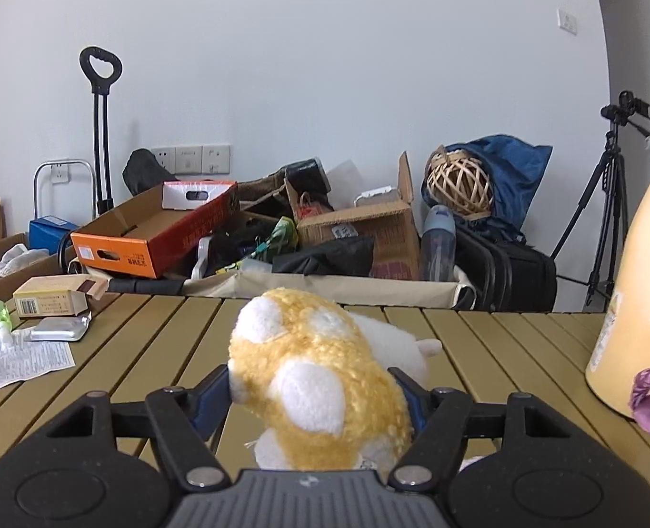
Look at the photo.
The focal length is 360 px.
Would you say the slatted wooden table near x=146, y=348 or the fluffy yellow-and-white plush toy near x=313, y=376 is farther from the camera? The slatted wooden table
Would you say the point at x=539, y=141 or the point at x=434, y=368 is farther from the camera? The point at x=539, y=141
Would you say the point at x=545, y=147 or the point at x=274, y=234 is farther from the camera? The point at x=545, y=147
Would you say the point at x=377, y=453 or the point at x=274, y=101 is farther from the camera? The point at x=274, y=101
